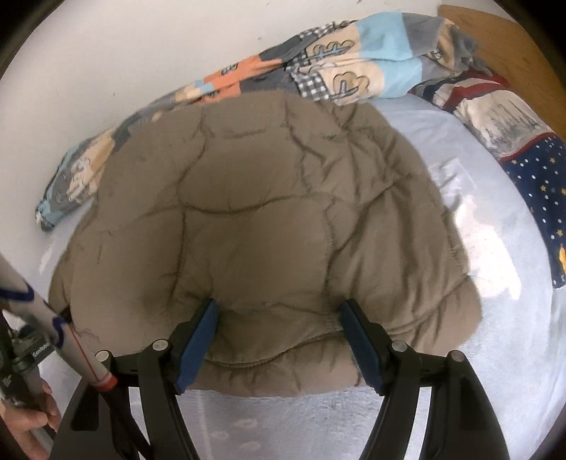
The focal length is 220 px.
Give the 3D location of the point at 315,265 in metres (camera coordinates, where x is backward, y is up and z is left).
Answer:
(-0.124, -0.012, -0.021)

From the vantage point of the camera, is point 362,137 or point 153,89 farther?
point 153,89

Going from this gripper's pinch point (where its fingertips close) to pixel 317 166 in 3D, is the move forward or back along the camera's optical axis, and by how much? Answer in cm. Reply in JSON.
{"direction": "forward", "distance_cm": 3.7}

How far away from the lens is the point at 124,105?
2.287 feet

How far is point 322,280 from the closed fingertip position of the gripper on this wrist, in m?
0.029

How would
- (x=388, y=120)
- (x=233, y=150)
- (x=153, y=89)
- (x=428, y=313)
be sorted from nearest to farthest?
1. (x=428, y=313)
2. (x=233, y=150)
3. (x=388, y=120)
4. (x=153, y=89)

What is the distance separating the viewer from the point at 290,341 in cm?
10.8

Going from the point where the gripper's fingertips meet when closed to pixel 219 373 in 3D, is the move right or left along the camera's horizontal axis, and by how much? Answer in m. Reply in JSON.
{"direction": "left", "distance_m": 0.036}

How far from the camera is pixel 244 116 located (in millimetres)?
196

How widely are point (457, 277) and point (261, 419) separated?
0.188 metres

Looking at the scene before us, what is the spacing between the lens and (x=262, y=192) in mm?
148

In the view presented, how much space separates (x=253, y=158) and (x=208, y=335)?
0.441 ft

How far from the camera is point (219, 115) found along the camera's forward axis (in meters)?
0.199

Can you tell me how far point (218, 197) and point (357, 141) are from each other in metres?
0.148

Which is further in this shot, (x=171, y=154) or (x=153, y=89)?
(x=153, y=89)

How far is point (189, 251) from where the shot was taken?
13.6cm

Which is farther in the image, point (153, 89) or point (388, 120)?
point (153, 89)

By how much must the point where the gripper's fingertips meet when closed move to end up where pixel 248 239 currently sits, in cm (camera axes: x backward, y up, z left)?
(-0.3, 3.9, 1.9)

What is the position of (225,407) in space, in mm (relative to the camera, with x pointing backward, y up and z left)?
(-151, -147, 48)

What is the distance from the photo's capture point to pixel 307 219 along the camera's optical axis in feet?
0.441

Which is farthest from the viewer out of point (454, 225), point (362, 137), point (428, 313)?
point (362, 137)

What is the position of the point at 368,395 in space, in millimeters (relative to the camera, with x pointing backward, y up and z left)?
(-133, -121, -72)

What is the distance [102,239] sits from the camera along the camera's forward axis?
0.499ft

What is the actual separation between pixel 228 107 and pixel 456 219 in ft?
0.951

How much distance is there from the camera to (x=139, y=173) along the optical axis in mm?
170

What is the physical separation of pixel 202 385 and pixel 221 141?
7.73 inches
